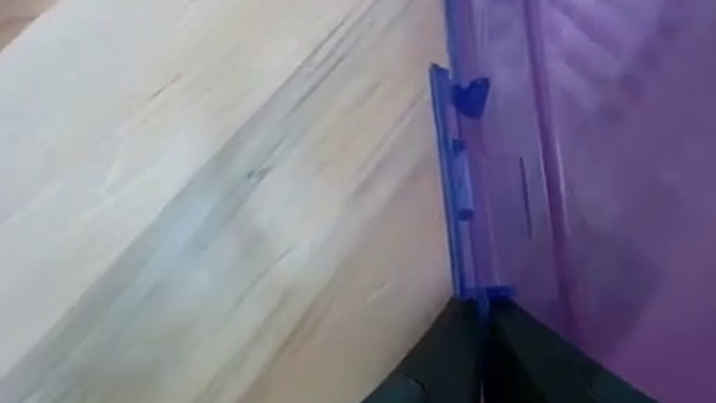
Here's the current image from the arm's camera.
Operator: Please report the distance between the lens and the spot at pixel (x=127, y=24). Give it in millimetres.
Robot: 124 mm
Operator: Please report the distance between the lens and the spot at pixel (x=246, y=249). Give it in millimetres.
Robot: 115 mm
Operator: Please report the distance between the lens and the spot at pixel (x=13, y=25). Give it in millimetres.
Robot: 123 mm
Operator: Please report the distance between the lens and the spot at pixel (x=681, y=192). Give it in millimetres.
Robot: 119 mm
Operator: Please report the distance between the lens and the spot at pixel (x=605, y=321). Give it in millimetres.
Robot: 114 mm
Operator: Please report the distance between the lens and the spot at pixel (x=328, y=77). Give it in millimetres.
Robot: 122 mm
